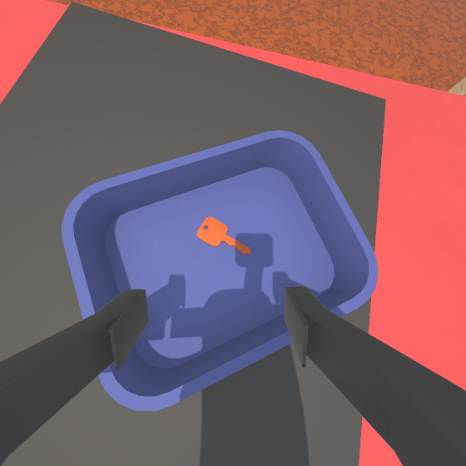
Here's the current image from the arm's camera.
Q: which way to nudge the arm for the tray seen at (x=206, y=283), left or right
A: Left, no doubt.
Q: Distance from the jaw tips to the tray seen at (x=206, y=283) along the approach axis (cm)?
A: 6.4 cm in the pointing direction.
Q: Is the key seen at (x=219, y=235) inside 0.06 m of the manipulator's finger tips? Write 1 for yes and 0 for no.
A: 0
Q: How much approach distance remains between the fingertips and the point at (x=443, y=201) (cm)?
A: The point at (x=443, y=201): 13.3 cm.
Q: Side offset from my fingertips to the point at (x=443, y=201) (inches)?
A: Just about 9.3 in to the right.
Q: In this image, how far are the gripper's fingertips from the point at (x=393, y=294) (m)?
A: The gap is 0.182 m.
